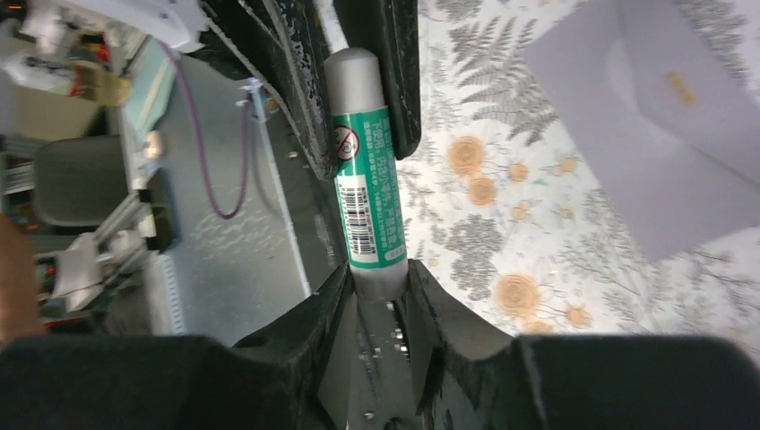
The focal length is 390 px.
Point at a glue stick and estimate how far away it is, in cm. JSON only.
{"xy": [365, 179], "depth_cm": 11.1}
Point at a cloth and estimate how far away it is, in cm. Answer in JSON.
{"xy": [518, 236], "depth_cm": 36.4}
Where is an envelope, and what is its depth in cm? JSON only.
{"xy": [658, 114], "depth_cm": 30.3}
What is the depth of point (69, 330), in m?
0.945
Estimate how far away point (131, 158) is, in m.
0.863
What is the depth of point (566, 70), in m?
0.343
